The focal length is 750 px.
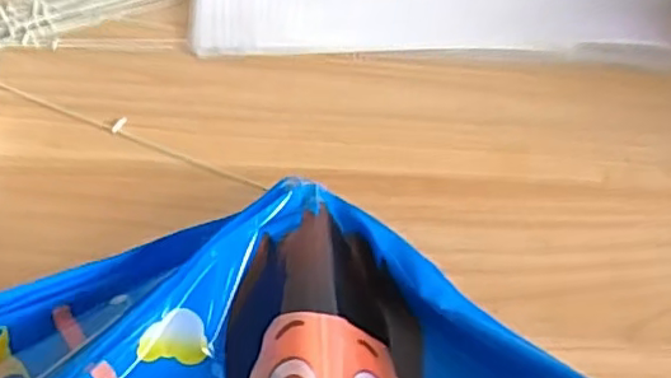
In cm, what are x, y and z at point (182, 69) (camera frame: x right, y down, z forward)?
(-13.5, -10.5, 65.4)

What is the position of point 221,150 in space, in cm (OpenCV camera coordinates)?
(-9.2, -3.1, 59.9)

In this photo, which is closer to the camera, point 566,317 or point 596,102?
point 566,317

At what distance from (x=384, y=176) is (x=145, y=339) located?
0.792ft

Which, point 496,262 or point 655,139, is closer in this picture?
point 496,262

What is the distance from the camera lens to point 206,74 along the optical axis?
2.140ft

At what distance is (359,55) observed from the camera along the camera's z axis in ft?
2.260

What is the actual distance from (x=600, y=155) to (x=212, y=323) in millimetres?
355

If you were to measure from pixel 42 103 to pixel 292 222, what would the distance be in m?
0.255

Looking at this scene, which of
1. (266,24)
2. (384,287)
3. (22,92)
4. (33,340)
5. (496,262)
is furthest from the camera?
(266,24)

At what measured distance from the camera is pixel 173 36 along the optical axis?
26.91 inches

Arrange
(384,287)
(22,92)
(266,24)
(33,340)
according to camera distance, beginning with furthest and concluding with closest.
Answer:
(266,24) → (22,92) → (384,287) → (33,340)

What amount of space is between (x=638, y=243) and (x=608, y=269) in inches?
1.37

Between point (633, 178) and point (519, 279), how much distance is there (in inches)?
5.64

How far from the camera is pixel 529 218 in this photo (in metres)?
0.582

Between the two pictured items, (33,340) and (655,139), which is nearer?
(33,340)

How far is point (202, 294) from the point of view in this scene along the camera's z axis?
18.43 inches

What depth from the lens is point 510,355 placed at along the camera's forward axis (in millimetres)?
459

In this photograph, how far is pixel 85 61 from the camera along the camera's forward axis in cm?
64.9

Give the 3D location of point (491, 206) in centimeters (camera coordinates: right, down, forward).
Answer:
(12.2, 1.4, 59.1)

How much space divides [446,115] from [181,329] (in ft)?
1.016

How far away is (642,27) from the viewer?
75.6cm

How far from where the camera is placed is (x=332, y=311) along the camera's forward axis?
48.0 centimetres
